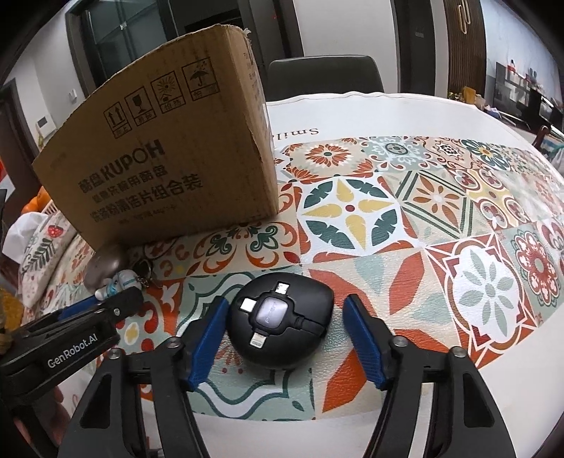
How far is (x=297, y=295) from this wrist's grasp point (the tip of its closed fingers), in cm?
2.6

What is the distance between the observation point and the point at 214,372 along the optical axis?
108 millimetres

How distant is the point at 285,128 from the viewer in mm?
315

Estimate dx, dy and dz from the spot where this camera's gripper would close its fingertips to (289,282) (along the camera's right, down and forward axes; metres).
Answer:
(0.001, -0.016, -0.016)

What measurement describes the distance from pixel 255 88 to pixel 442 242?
18.0 centimetres

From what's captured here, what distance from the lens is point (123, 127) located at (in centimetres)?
9.6

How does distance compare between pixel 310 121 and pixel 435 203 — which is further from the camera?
pixel 310 121

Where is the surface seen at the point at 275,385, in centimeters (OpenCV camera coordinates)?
(-0.6, 7.8, 10.0)

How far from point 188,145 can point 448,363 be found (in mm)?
175

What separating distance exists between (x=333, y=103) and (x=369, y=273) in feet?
1.33

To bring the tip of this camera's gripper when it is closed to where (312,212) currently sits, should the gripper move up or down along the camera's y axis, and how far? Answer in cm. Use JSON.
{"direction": "up", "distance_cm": 6.2}

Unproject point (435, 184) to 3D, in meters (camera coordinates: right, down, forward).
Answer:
(0.153, -0.060, 0.178)

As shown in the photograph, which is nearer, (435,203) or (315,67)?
(435,203)

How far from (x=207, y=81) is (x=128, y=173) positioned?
89 mm

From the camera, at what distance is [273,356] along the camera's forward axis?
0.09 metres

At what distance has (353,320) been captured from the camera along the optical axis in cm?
9.9

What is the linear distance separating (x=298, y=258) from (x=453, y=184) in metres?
0.19

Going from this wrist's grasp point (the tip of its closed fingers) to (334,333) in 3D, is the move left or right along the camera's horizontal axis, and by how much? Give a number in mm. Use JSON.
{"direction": "right", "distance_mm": 27}

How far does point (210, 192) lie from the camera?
14.9cm

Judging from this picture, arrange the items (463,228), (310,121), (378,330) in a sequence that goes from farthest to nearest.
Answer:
(310,121)
(463,228)
(378,330)

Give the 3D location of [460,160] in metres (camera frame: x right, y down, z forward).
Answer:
(0.231, -0.109, 0.201)

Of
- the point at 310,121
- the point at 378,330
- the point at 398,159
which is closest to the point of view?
the point at 378,330

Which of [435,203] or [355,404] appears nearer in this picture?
[355,404]

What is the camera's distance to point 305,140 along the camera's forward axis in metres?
0.27

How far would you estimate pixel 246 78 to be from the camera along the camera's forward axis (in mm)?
99

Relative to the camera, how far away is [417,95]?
407 millimetres

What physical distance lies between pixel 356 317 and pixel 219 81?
141 millimetres
